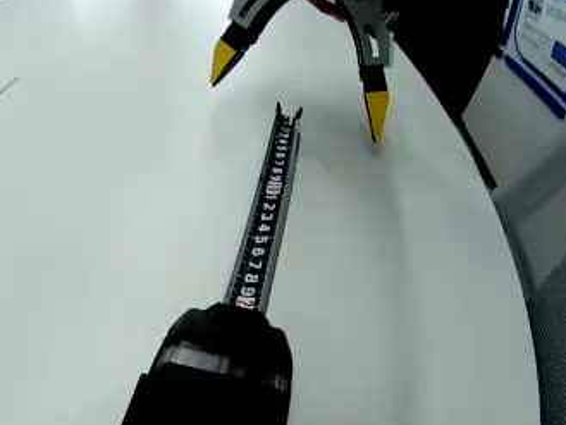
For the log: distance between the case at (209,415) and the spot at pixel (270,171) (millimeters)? 212 millimeters
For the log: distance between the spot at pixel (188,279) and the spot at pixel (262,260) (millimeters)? 45 millimeters
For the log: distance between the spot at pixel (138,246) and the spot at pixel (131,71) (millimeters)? 273 millimeters
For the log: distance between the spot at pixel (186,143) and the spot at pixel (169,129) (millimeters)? 27 millimeters
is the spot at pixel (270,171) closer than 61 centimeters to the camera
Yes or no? yes
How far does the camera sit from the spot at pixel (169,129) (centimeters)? 30.4 centimeters
